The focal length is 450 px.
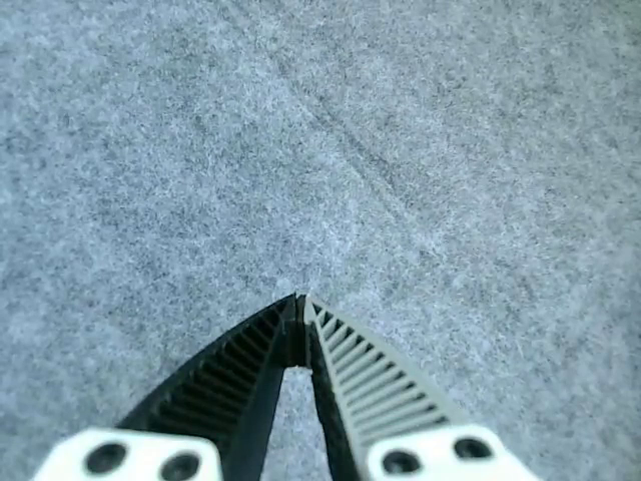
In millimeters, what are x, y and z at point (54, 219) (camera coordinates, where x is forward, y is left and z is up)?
(128, 73, 4)

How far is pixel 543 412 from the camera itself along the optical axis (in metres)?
0.151

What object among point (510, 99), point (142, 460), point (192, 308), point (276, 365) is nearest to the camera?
point (142, 460)

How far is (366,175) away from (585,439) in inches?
4.57

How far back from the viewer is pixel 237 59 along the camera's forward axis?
0.482ft

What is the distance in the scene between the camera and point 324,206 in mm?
147

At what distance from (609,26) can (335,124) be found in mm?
126

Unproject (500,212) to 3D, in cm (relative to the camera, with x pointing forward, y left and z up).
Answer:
(15.9, -6.5, 0.8)

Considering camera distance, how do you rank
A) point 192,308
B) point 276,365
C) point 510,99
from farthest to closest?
point 510,99, point 192,308, point 276,365

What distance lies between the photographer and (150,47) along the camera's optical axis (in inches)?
5.56

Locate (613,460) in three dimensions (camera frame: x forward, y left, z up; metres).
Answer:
(0.155, -0.103, -0.078)

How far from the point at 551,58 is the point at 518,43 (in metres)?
0.015

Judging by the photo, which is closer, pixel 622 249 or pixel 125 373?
pixel 125 373

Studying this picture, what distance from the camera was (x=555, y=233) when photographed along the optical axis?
16.2cm

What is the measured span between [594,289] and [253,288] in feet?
0.397

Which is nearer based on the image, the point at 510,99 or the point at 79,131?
the point at 79,131

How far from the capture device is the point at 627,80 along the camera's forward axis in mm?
180

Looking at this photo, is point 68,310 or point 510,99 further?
point 510,99

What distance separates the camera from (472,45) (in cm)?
16.7

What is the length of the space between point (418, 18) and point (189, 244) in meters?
0.113

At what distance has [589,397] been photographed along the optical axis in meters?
0.156

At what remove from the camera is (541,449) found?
14.9 cm

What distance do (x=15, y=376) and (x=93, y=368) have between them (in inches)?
0.76
